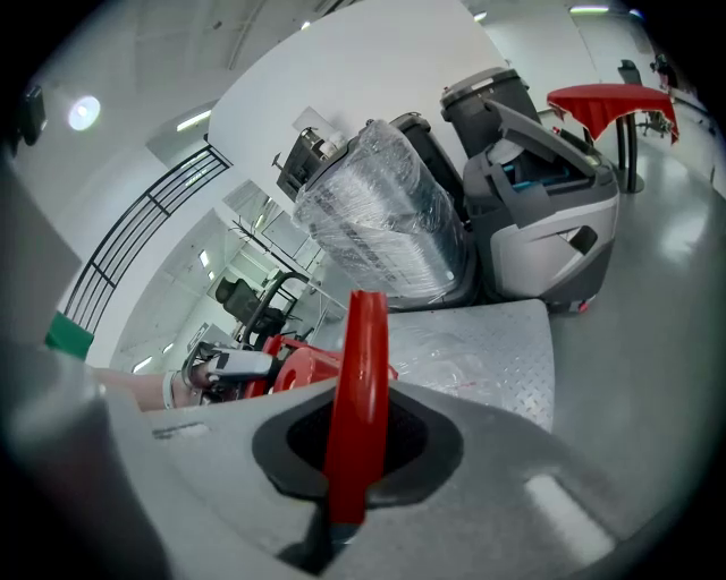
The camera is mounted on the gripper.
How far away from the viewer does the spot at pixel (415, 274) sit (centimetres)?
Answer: 83.5
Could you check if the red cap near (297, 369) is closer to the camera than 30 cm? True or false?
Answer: true
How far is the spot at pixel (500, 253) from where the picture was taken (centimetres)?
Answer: 52.9
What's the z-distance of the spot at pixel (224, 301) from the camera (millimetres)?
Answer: 1635
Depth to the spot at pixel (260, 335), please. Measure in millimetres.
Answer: 1758
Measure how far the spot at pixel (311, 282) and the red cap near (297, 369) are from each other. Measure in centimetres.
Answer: 88.0
